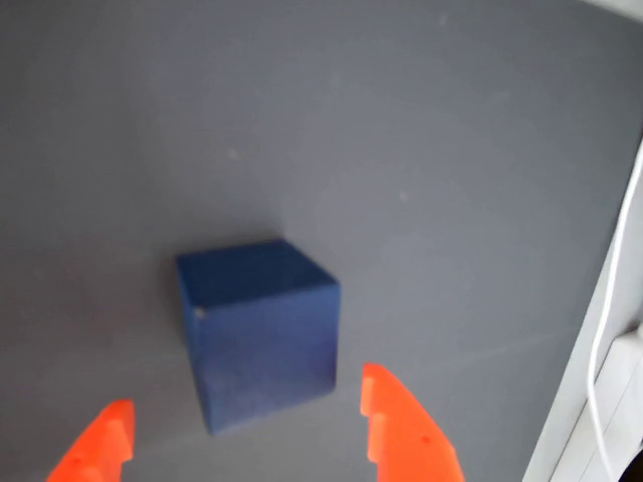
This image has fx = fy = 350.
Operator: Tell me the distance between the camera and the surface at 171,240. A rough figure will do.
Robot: ~17 centimeters
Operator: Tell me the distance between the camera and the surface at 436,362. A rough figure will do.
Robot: ~27 centimeters
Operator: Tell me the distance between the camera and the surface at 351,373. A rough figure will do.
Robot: ~25 centimeters
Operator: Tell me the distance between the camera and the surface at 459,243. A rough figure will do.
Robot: ~24 centimeters
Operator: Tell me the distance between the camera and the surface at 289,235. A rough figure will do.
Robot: ~20 centimeters
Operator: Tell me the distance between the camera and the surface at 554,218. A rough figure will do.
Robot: ~27 centimeters
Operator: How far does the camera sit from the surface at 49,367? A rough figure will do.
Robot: ~17 centimeters
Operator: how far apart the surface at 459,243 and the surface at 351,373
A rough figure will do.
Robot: ~12 centimeters
